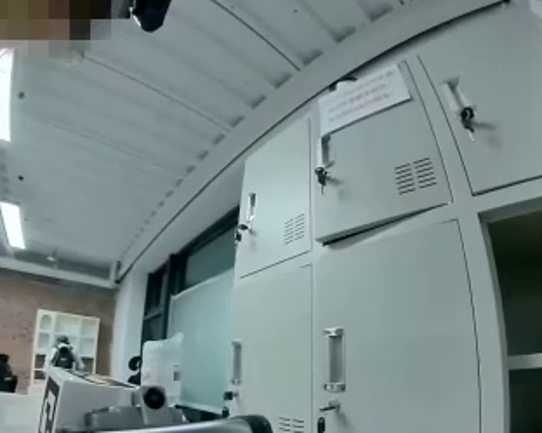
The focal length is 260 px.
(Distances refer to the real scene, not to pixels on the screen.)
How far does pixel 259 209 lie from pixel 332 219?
270 millimetres

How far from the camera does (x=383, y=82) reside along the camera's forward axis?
1.831ft

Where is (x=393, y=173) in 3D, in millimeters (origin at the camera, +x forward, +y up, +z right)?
(447, 85, 209)

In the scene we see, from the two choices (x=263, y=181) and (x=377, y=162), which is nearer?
(x=377, y=162)

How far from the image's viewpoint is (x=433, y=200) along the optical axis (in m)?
0.374

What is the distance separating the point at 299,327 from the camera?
465 mm

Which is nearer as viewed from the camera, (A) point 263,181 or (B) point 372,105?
(B) point 372,105

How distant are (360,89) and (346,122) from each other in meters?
0.100

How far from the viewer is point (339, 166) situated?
54.2cm

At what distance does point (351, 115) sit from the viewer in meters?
0.575

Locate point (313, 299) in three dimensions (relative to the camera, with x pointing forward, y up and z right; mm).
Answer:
(468, -153, 78)

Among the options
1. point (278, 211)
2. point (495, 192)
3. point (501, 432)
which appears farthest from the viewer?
point (278, 211)

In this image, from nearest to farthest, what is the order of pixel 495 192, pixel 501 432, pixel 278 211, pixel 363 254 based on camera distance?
pixel 501 432 → pixel 495 192 → pixel 363 254 → pixel 278 211

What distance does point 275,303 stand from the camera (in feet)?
1.772

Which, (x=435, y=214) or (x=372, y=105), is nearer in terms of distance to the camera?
(x=435, y=214)

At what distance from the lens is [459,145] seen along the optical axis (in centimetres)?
38.0

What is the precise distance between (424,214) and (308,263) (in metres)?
0.239

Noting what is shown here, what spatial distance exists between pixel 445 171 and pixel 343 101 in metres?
0.321

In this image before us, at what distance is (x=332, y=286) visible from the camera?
44.9 cm

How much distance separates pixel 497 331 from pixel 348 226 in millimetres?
295

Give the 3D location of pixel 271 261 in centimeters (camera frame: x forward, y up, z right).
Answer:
(60.3, -10.2, 0.1)

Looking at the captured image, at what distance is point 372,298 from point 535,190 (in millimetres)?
293

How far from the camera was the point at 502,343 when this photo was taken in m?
0.225
